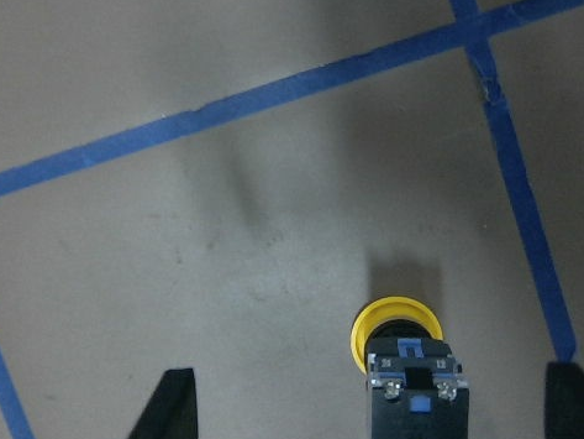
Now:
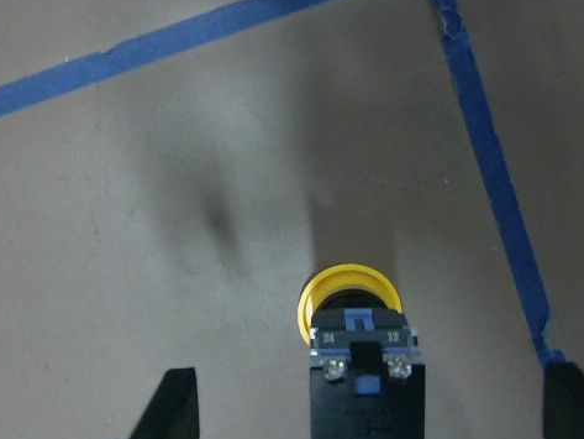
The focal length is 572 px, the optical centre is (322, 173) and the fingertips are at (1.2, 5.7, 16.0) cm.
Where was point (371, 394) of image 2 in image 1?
[423, 412]
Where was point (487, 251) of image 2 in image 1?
[520, 290]
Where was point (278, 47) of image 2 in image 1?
[341, 109]
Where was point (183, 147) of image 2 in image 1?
[257, 192]
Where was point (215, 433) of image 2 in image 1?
out of view
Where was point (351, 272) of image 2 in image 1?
[399, 304]
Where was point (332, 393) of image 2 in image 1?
[390, 410]
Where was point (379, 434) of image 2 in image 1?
out of view
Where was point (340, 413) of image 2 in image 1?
[396, 427]
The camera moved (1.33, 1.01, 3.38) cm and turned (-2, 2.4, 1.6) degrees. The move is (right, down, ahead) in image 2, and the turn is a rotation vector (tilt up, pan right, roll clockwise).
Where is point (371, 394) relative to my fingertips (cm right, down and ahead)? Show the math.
In image 1: (423, 412)
Lens distortion: small
With the camera's turn undone = (423, 412) rotated by (2, -2.4, -1.6) degrees = (403, 385)
Parallax in x = 403 - 371 = 32 px
Pixels from centre = 403 - 322 = 81 px
Depth = (focal length * move right - pixels from centre * move ahead) / parallax = (572 * 1.33 - 81 * 3.38) / 32 = (760.76 - 273.78) / 32 = 486.98 / 32 = 15.2 cm
Right of the camera = (x - centre x) * depth / focal length = (371 - 322) * 15.2 / 572 = 1.3 cm
Down from the camera = (y - centre y) * depth / focal length = (394 - 173) * 15.2 / 572 = 5.9 cm
From the fingertips = (right, down, depth) - fingertips = (1.3, 5.9, 15.2) - (1.2, 5.7, 16.0) = (0.1, 0.2, -0.8) cm
Is that point where the fingertips would close? yes
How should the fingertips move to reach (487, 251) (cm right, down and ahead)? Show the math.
In image 1: (520, 290)
Lens distortion: small
With the camera's turn undone = (520, 290) rotated by (2, -2.4, -1.6) degrees = (495, 263)
Parallax in y = 263 - 251 = 12 px
Pixels from centre = 263 - 173 = 90 px
Depth = (focal length * move down - pixels from centre * move ahead) / parallax = (572 * 1.01 - 90 * 3.38) / 12 = (577.72 - 304.2) / 12 = 273.52 / 12 = 22.8 cm
Right of the camera = (x - centre x) * depth / focal length = (487 - 322) * 22.8 / 572 = 6.6 cm
Down from the camera = (y - centre y) * depth / focal length = (251 - 173) * 22.8 / 572 = 3.1 cm
From the fingertips = (right, down, depth) - fingertips = (6.6, 3.1, 22.8) - (1.2, 5.7, 16.0) = (5.4, -2.6, 6.8) cm
Is that point where the fingertips would close? no
